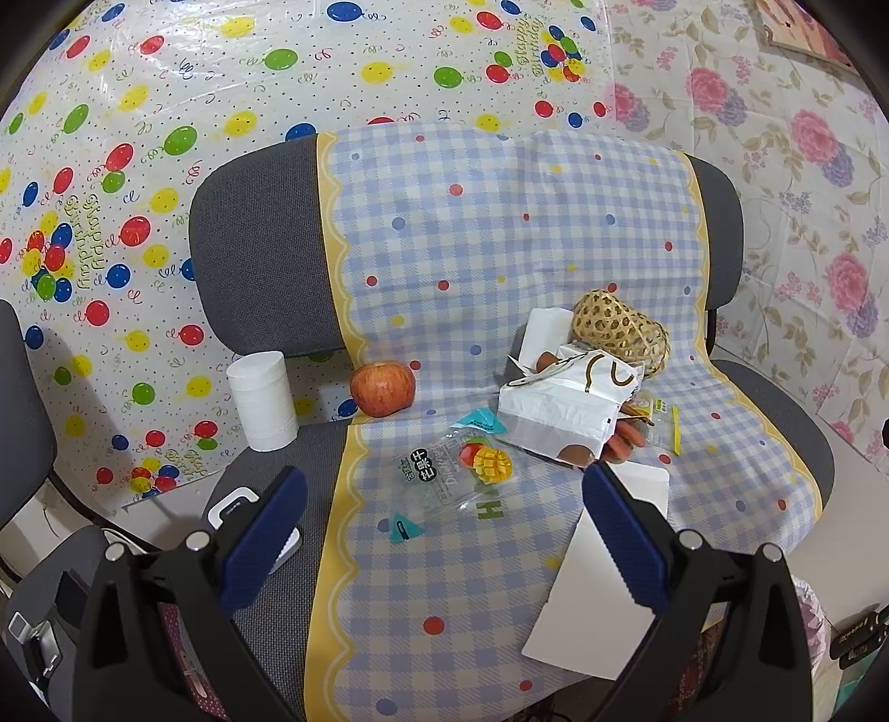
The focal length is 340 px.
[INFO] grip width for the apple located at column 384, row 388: 8 cm.
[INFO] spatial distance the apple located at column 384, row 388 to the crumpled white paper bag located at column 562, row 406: 21 cm.
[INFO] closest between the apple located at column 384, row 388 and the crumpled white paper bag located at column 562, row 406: The crumpled white paper bag.
